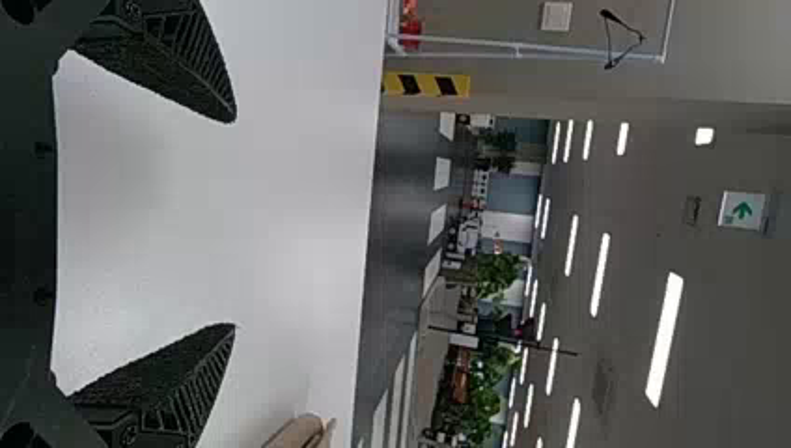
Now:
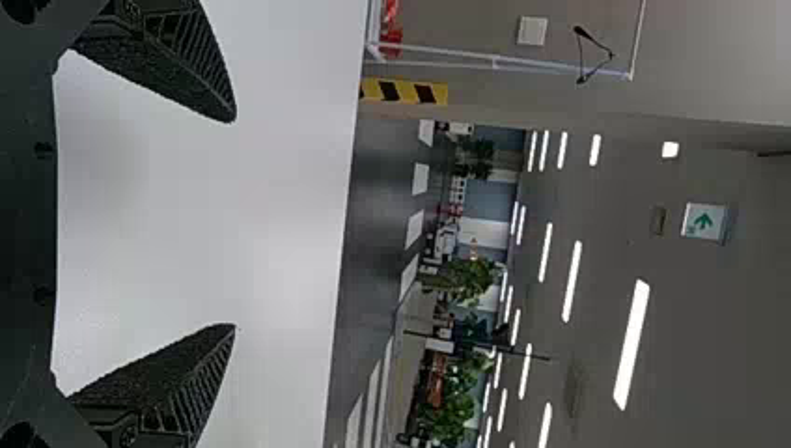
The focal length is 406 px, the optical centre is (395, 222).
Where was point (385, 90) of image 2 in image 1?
[405, 83]
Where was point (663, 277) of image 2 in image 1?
[697, 270]
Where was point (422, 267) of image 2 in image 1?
[445, 263]
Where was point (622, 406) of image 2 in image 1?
[655, 402]
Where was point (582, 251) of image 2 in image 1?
[611, 243]
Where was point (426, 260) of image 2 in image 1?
[449, 255]
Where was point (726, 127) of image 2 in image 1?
[769, 110]
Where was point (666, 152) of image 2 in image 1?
[700, 138]
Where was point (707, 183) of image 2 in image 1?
[746, 170]
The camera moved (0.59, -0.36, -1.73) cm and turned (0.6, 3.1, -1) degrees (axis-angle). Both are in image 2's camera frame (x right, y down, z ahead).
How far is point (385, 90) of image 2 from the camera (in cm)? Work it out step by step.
In image 1: (405, 83)
Lens distortion: small
Without the rotation = (405, 83) rotated by (-0.6, -3.1, 1) degrees = (385, 88)
Shift in y = 88 - 90 = -2 px, too small to triangulate
Estimated depth ≈ 209.8 cm
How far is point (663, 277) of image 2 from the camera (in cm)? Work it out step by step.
In image 1: (697, 270)
Lens distortion: small
Without the rotation = (697, 270) rotated by (-0.6, -3.1, 1) degrees = (664, 277)
Shift in x = 664 - 663 = 1 px, too small to triangulate
Estimated depth ≈ 347.8 cm
